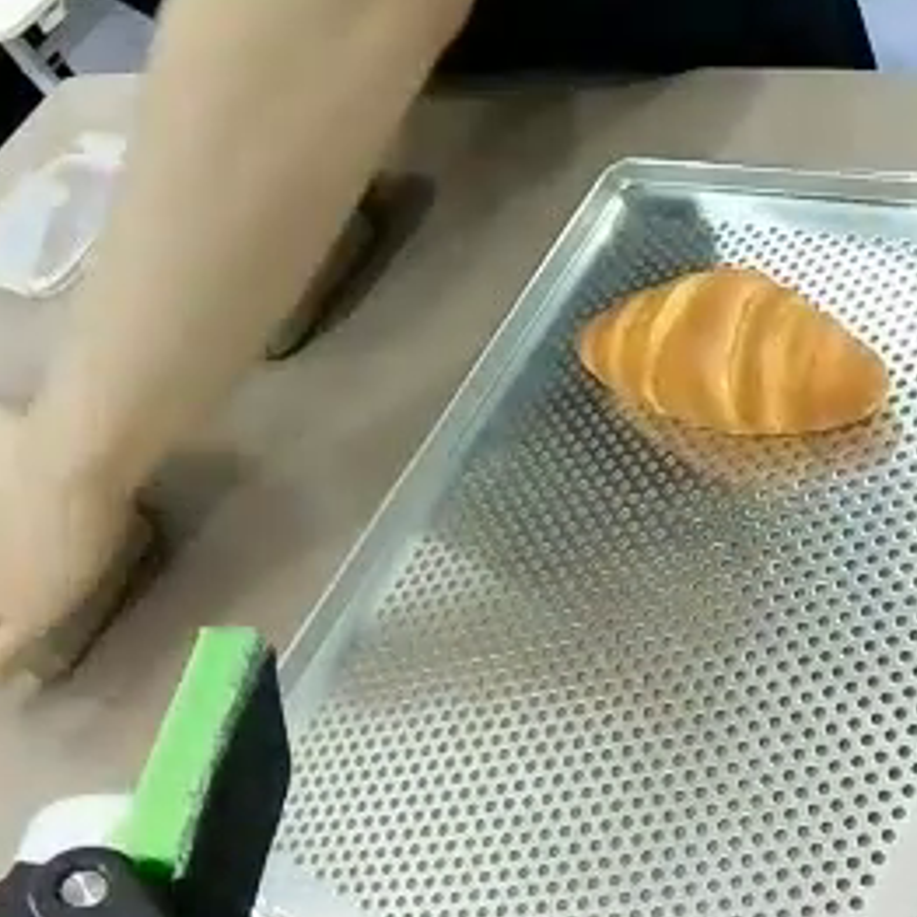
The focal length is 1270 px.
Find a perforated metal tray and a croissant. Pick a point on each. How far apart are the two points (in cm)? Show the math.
Perforated metal tray: pixel (635, 680), depth ~ 45.8 cm
Croissant: pixel (719, 348), depth ~ 49.0 cm
Offset in the image plane ~ 12.7 cm
Depth offset = 49.0 - 45.8 = 3.2 cm
Straight-line distance = sqrt(offset in the image plane**2 + depth offset**2) = sqrt(12.7**2 + 3.2**2) = 13.1 cm
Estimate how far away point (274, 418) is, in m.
0.665
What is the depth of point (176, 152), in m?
0.452
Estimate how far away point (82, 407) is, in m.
0.487
